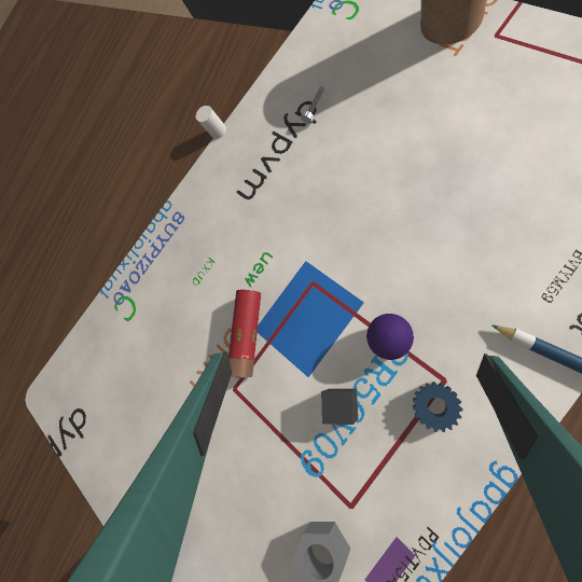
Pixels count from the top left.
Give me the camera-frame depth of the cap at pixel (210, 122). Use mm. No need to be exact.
309
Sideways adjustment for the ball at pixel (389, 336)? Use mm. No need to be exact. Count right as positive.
+34
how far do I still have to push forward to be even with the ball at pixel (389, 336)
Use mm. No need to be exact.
88
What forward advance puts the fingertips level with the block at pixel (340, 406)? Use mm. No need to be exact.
69
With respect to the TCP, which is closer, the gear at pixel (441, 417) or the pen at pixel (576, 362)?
gear
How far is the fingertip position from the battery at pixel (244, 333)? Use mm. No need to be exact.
169
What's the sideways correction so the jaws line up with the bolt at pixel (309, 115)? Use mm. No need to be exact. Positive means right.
-24
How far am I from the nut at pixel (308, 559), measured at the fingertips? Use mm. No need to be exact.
199
